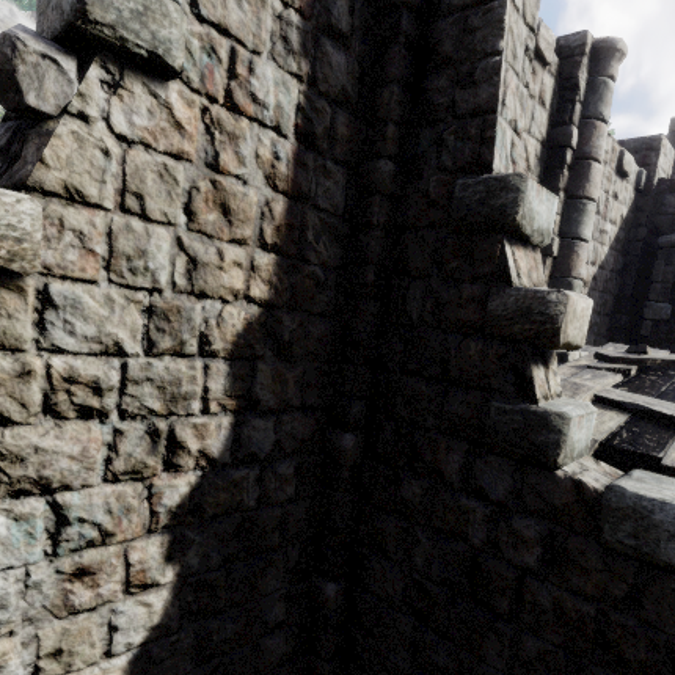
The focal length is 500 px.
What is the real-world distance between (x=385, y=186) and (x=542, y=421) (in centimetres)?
262

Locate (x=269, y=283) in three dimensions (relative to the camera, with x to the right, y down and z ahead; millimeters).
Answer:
(-591, -440, 4487)

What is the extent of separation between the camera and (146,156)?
3.64m

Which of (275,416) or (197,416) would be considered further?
(275,416)

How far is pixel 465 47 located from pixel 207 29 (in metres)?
2.30

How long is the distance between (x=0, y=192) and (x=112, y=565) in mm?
2597

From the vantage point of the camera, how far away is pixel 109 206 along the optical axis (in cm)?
348

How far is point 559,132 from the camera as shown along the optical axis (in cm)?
816

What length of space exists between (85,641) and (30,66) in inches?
149

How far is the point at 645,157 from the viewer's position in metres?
11.8

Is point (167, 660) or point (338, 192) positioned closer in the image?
point (167, 660)

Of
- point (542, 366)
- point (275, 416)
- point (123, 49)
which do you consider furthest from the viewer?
point (275, 416)

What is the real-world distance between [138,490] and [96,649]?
48.9 inches

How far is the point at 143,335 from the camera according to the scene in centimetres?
370

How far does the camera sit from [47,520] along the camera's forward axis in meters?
3.31

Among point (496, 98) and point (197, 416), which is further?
point (496, 98)

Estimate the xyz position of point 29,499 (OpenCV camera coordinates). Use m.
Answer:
(-2.00, 1.07, 3.23)

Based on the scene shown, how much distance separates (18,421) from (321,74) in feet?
12.1

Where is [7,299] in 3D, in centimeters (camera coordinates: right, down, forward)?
(-195, -20, 309)

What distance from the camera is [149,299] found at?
3.72 meters

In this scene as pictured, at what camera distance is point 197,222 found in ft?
12.9

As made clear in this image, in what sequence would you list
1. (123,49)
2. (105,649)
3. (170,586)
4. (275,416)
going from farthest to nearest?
(275,416)
(170,586)
(105,649)
(123,49)

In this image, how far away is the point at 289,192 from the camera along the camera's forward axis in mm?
4563
